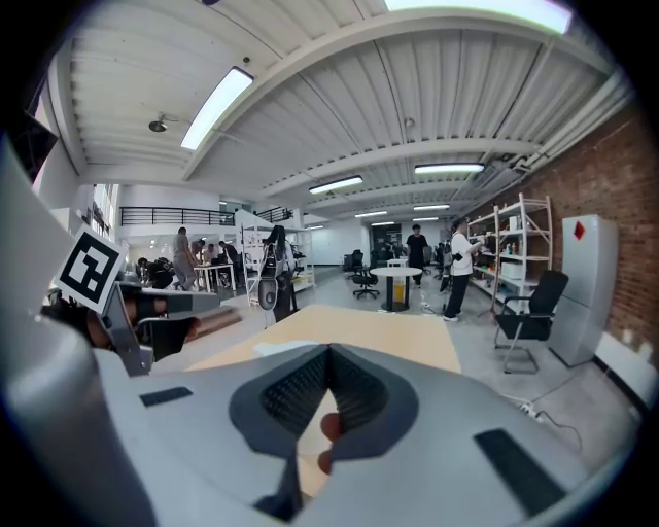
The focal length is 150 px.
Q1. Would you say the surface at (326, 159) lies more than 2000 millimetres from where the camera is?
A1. Yes

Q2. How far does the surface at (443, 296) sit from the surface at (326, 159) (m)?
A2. Roughly 3.824 metres

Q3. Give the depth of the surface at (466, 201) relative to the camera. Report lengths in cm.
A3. Roughly 404.1 centimetres

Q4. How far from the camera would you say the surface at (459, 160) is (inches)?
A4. Roughly 85.1 inches

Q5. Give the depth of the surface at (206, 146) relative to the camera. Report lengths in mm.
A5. Roughly 1370 millimetres

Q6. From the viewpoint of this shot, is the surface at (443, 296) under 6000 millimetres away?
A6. Yes

